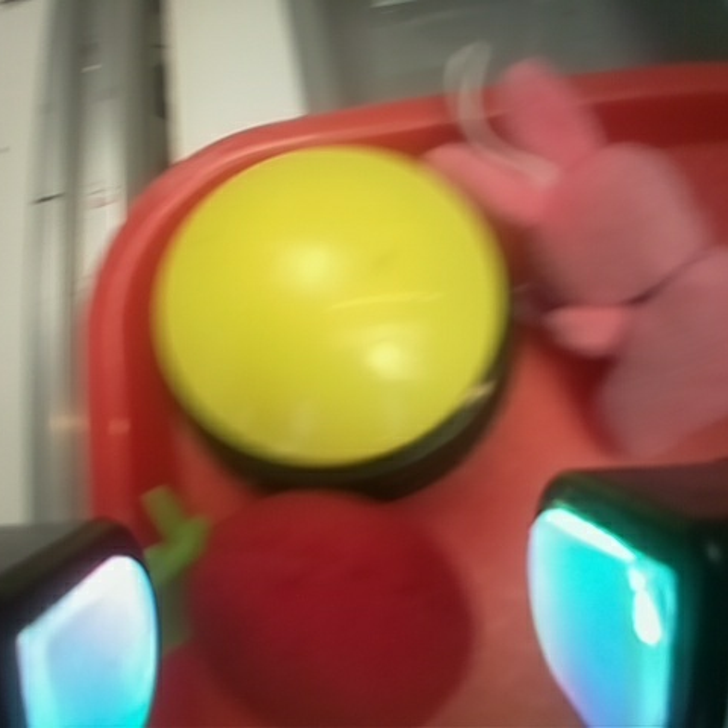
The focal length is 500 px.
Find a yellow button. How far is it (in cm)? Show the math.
Position in the image: (329, 296)
Edge pixels: (200, 423), (454, 191)
Size in pixels = sqrt((454 - 200)^2 + (423 - 191)^2) = 344 px
Actual size: about 7.0 cm
Distance = focal length * actual size / size in pixels = 500 * 7.0 / 344 = 10.2 cm
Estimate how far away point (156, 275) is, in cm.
12.7
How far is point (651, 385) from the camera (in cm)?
9.9
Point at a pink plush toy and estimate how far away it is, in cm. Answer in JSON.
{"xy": [693, 319], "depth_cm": 9.3}
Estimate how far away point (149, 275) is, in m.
0.125
